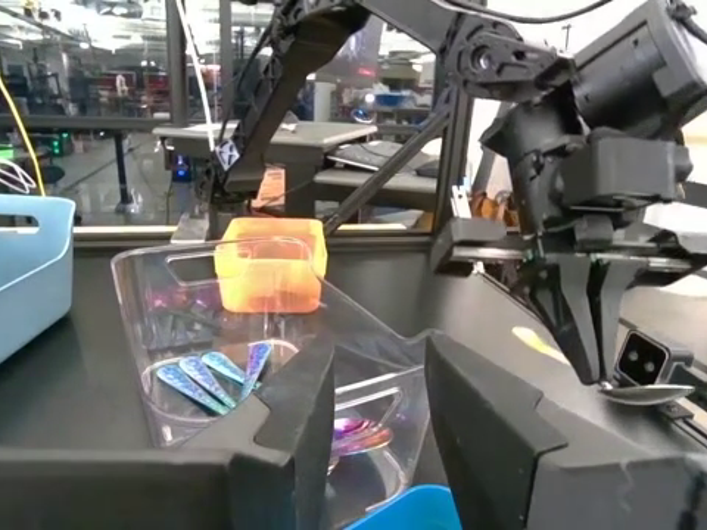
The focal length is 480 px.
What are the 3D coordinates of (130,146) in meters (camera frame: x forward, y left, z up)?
(3.326, 1.592, 0.845)

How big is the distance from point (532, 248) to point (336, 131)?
3.535 feet

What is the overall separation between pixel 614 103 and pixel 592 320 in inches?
5.75

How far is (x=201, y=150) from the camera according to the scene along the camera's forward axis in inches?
44.89

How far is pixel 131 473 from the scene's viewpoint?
0.112 feet

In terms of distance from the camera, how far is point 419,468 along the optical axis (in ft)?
1.11

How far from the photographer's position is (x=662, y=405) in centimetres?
42.6

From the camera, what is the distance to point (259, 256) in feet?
1.72

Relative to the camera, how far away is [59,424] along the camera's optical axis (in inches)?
13.84

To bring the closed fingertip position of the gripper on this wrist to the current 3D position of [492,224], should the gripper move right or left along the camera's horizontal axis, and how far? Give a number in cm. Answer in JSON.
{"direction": "right", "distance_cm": 8.7}

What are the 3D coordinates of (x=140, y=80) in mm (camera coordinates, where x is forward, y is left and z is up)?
(3243, 1479, 1284)

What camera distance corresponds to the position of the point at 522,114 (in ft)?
1.24

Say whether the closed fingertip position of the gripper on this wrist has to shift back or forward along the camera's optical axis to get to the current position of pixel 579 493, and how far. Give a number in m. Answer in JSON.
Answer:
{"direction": "back", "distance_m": 0.059}

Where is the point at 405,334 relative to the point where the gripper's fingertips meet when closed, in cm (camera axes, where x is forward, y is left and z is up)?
(41.7, -5.1, -5.7)

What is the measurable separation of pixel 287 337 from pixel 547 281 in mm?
274

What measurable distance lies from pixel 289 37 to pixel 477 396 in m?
0.54

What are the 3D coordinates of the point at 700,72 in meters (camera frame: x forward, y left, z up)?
(0.288, -0.204, 0.113)

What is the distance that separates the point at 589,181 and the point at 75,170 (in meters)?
3.71

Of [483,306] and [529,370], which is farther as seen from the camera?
[483,306]

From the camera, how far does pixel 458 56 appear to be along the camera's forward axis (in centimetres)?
39.9

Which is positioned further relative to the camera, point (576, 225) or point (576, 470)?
point (576, 225)

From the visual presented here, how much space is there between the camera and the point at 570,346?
12.57 inches

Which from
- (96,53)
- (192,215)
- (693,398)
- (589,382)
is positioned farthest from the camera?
(96,53)

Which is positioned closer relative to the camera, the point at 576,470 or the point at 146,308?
the point at 576,470

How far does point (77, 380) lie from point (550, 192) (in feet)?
1.35

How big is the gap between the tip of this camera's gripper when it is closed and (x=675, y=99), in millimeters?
298

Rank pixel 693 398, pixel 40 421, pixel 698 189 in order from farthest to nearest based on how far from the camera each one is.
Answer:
pixel 698 189, pixel 693 398, pixel 40 421
